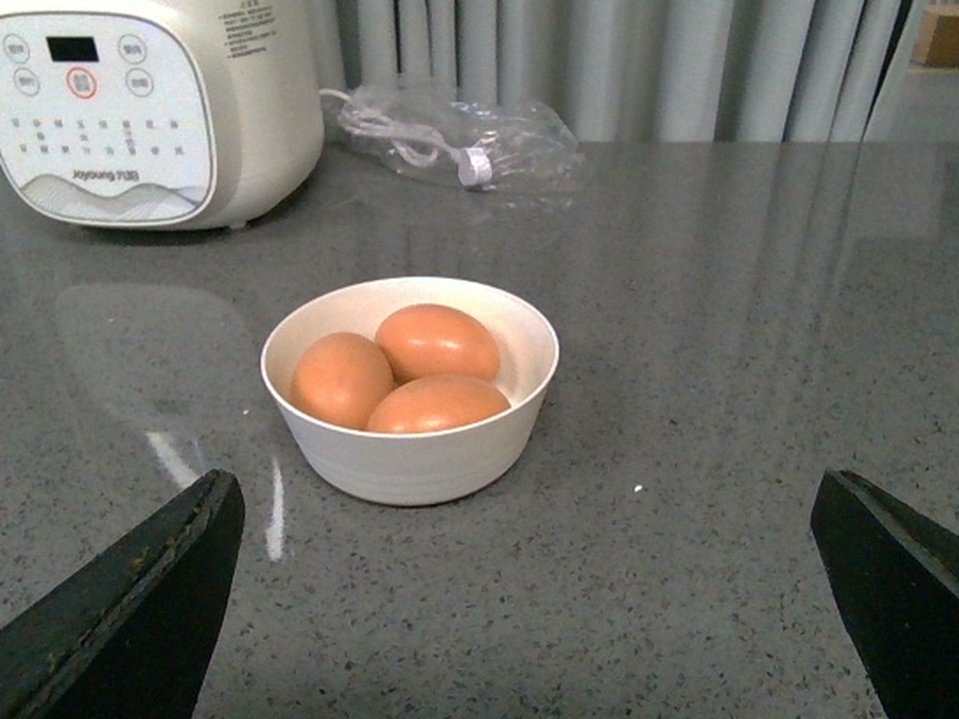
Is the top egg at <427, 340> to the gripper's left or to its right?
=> Left
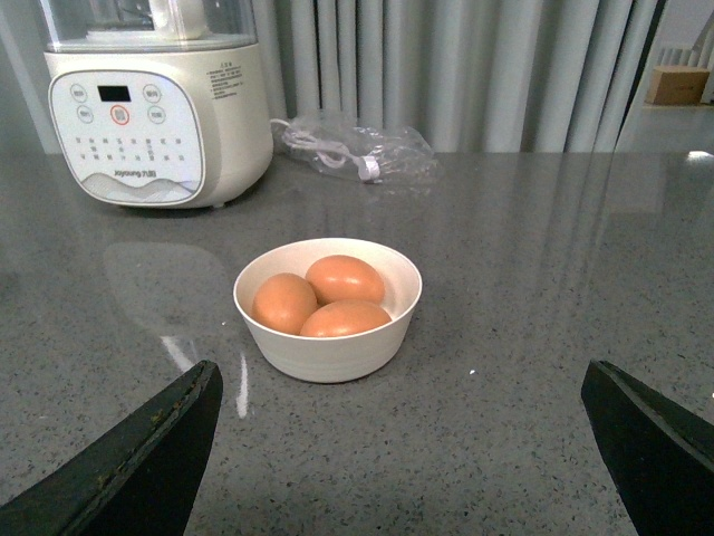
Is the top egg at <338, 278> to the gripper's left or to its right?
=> Left
